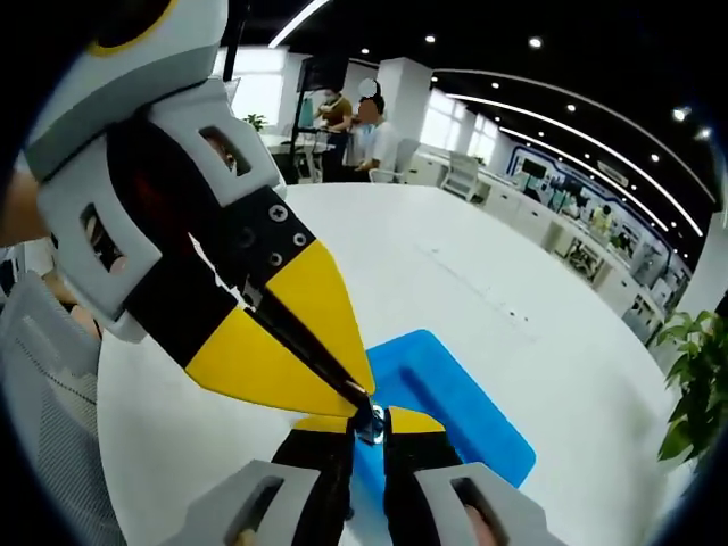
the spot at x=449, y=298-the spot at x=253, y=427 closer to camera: The spot at x=253, y=427
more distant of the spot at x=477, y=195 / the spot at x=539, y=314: The spot at x=477, y=195
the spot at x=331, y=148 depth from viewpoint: 196.9 centimeters
